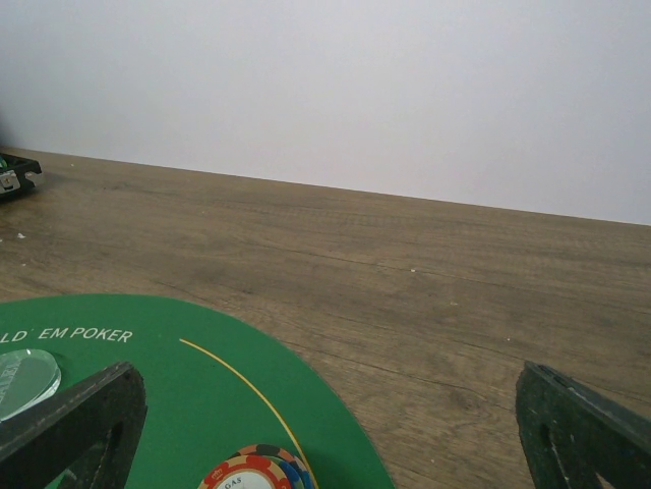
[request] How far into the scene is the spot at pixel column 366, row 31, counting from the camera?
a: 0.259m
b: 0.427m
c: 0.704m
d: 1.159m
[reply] b
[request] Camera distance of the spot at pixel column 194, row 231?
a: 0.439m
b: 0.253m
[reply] a
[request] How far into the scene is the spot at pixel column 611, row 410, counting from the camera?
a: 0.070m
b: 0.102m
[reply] a
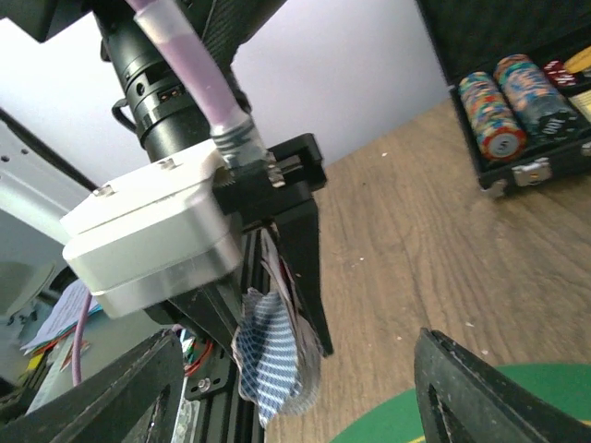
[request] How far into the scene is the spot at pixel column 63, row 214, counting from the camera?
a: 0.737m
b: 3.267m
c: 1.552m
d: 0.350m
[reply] d
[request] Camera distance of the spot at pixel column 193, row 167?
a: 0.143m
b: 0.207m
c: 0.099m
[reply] c
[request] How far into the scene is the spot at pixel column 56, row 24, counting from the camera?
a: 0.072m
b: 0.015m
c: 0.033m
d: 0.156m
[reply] d
